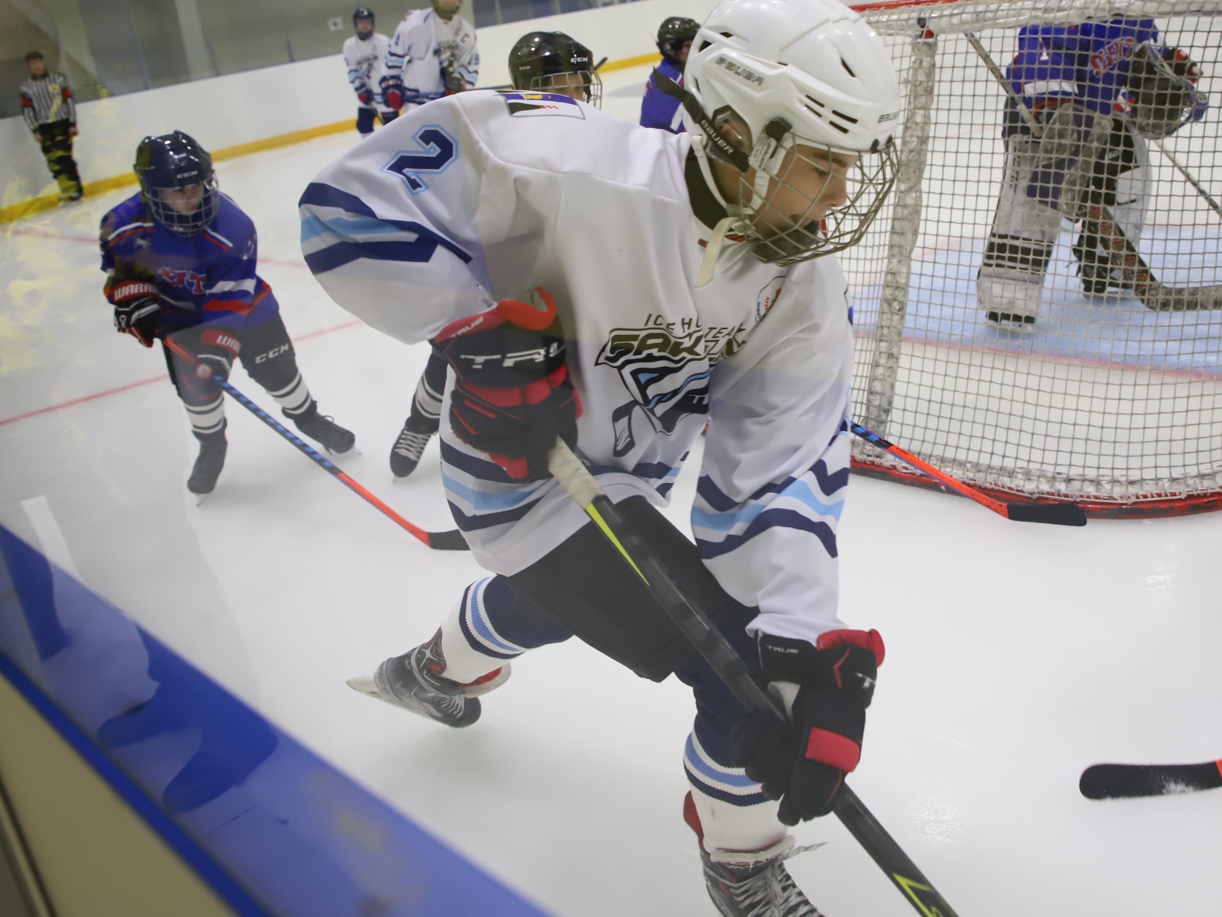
Input: Looking at the ice skate near (x=428, y=685), how wide is it?
A: 0.22 metres
B: 0.06 metres
C: 0.11 metres
D: 0.42 metres
Output: C
Input: For the hockey goal net and the ice skate near (x=428, y=685), whose distance to the camera is larger?
A: the ice skate
B: the hockey goal net
Output: B
Input: What distance is the red and black hockey glove near (x=814, y=717) from the camera at?
A: 0.66 metres
B: 1.26 metres
Output: B
Input: How far away from the viewer does the white helmet with cage near (x=790, y=111) sit?
A: 1.19 metres
B: 0.74 metres
Output: A
